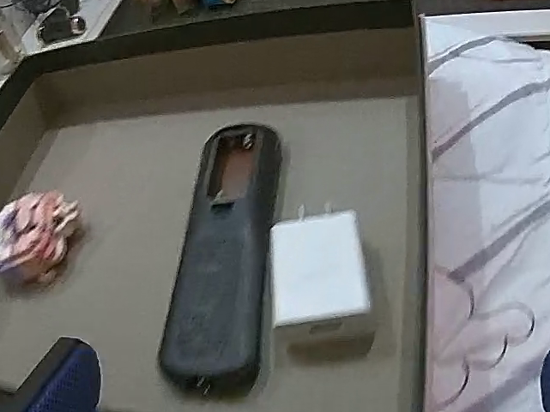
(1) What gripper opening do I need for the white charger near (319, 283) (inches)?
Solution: 1.5in
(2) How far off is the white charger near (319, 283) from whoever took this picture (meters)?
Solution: 0.210m
